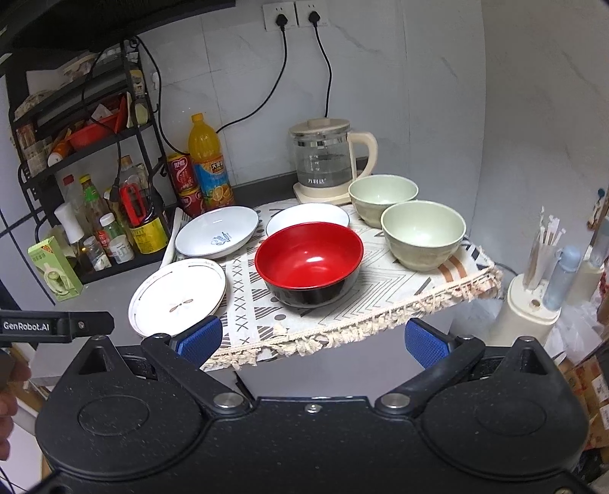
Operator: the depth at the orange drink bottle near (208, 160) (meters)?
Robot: 0.646 m
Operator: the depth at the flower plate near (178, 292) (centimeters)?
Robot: 49.8 cm
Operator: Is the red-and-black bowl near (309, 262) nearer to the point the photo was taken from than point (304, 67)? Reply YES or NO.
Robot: YES
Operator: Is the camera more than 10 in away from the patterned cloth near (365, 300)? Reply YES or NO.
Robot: YES
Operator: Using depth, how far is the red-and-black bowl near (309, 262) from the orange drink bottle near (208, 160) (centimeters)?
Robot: 38.3 cm
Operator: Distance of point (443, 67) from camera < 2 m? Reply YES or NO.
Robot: YES
